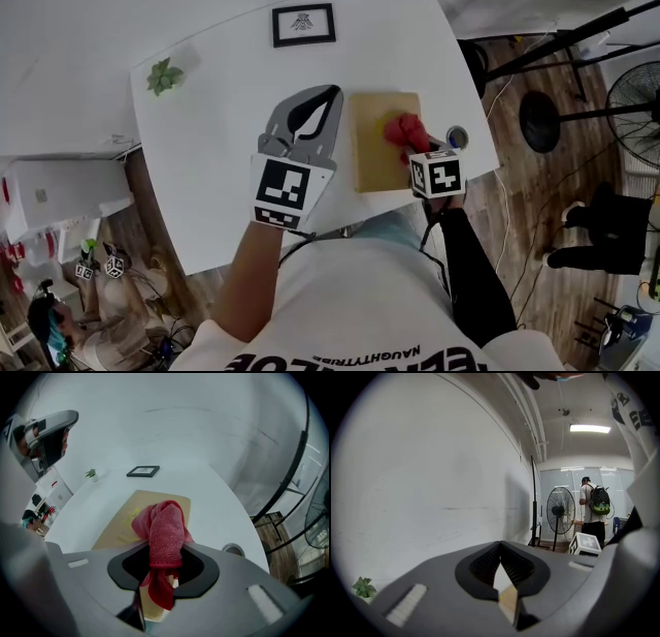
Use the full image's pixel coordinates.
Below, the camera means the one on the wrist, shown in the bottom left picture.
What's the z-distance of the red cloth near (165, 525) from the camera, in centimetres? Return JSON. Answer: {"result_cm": 8.7}
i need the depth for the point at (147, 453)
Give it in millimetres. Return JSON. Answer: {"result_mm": 405}
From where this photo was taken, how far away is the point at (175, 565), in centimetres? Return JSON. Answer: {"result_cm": 6.8}
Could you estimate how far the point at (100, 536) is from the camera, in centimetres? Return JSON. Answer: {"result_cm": 12.4}
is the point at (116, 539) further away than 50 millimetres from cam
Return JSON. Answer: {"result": true}
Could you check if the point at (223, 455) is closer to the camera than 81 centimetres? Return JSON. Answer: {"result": true}
